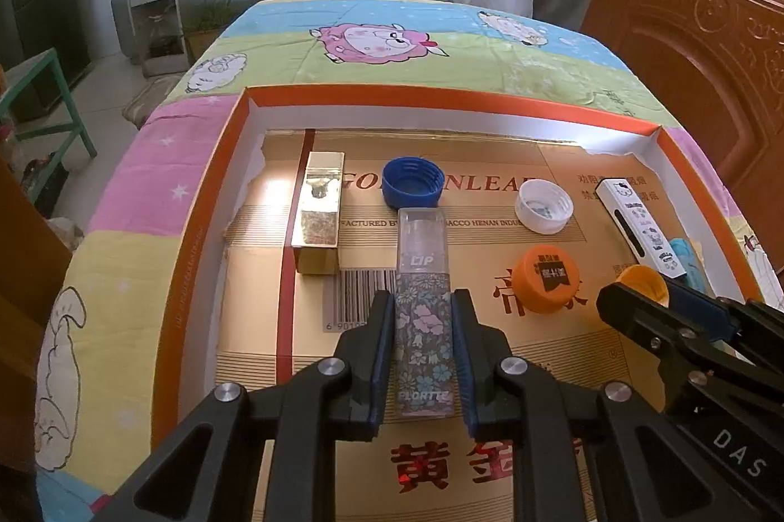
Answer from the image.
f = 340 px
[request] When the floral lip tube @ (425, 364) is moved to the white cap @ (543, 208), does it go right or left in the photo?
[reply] right
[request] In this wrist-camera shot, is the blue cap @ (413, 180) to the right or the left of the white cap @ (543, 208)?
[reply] left
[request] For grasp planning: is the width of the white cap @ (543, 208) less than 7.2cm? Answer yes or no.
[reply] Yes
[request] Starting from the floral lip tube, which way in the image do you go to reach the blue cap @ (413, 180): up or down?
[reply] up
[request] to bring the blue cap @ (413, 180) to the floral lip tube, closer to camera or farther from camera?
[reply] closer
